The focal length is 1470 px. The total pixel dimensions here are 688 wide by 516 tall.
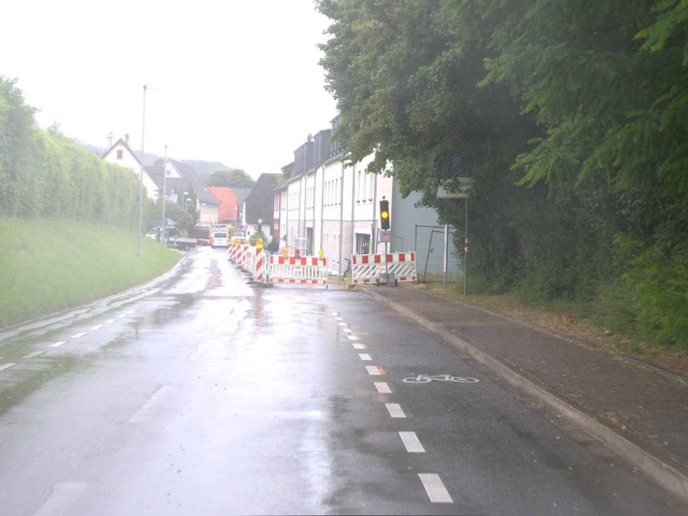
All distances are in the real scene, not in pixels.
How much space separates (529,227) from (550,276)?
42.4 inches

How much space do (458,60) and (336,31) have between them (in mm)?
15356

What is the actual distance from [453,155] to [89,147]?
39.2m

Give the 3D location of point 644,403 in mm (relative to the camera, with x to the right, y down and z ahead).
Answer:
(2569, 1239, 12587)

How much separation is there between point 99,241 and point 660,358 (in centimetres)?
3460

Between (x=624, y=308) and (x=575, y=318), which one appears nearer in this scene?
(x=624, y=308)

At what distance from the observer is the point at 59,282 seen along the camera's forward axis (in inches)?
1288

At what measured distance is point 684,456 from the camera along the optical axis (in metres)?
9.45

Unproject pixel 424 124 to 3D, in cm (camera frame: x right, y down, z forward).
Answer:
(149, -246, 2747)

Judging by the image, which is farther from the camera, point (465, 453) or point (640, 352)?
point (640, 352)

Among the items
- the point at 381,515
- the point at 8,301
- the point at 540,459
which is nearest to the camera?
the point at 381,515

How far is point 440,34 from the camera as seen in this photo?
72.1 ft

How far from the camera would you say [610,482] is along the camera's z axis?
923 centimetres

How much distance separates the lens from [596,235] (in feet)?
83.1

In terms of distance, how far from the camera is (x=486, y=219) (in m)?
38.9

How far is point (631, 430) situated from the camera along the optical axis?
433 inches

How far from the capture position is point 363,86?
124 ft

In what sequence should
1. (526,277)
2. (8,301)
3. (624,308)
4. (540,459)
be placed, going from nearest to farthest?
(540,459) → (624,308) → (8,301) → (526,277)

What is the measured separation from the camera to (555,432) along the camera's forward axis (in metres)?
11.5

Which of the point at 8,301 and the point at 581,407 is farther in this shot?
the point at 8,301

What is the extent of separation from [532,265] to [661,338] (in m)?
13.3

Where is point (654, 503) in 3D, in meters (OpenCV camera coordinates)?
(1.82, 1.43, 8.65)

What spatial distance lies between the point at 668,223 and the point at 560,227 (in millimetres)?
8329
